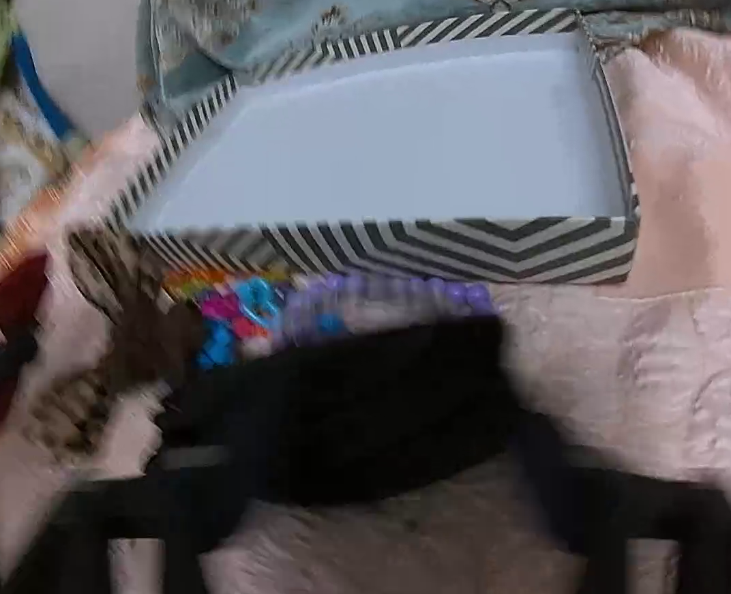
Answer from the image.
I want to know how far the spot at (91, 249) is from the camera. Report lengths in cm. Digits only. 19.7
Report the point-to-point distance between the spot at (599, 515) and the spot at (440, 116). Report lengths in cm. Digits only. 24.3
Checking: how far is the spot at (487, 404) from my camera right now, in cm? Digits only. 12.8
whats closer to the camera the spot at (440, 116) or the spot at (594, 341) spot at (594, 341)
Please tell me the depth of the spot at (196, 403) as seen from the camera. Report lengths in cm. Digits only. 14.5
When you look at this photo, can you tell me which of the two, the spot at (138, 226) or the spot at (599, 515), is positioned farther away from the camera that took it? spot at (138, 226)
